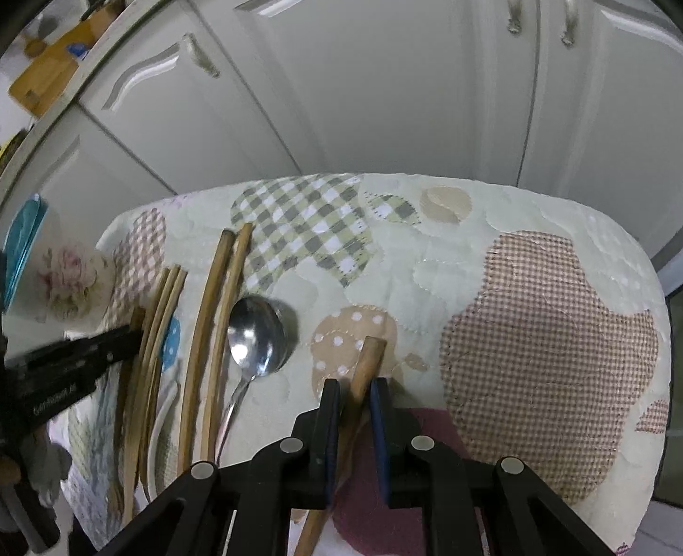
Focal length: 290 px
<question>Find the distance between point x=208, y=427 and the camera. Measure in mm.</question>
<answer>It's roughly 131 millimeters from the lens.</answer>
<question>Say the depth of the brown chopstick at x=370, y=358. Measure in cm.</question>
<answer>Its depth is about 12 centimeters.</answer>
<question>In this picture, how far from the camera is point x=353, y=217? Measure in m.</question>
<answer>Close to 0.16 meters.</answer>
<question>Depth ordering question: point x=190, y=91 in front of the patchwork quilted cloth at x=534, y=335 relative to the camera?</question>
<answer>nope</answer>
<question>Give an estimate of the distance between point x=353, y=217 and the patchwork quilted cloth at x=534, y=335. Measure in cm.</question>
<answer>About 11 centimeters, straight-line.</answer>
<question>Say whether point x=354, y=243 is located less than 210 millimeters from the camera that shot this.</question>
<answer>yep</answer>
